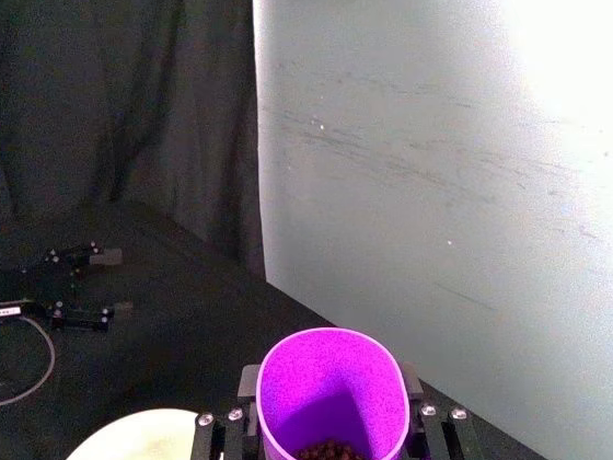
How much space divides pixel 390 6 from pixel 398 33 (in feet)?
0.15

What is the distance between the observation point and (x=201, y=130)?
0.94 m

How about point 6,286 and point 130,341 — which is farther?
point 130,341

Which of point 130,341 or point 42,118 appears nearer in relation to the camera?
point 130,341

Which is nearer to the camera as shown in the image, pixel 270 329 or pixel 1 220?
pixel 270 329

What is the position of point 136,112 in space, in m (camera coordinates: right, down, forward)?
(-0.345, -0.239, 0.859)

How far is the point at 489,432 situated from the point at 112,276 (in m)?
0.56

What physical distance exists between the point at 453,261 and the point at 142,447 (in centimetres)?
58.5

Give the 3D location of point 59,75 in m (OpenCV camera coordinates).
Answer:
(-0.437, -0.274, 0.744)

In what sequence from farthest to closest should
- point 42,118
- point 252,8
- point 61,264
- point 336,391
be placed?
1. point 252,8
2. point 42,118
3. point 61,264
4. point 336,391

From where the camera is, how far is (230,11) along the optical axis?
0.84 meters

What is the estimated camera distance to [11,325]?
0.54 m

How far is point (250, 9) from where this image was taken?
840 mm

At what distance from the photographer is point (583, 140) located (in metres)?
0.58

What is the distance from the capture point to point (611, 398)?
2.145ft

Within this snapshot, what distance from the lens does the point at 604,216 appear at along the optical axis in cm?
59.1

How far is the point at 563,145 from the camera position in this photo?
1.969 feet

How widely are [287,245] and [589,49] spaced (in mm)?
718

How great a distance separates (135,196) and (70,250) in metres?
0.49

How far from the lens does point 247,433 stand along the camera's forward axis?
135mm

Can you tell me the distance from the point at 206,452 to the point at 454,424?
76mm

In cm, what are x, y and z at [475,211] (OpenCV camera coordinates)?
(27.8, -3.0, 71.3)

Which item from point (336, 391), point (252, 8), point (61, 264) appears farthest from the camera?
point (252, 8)
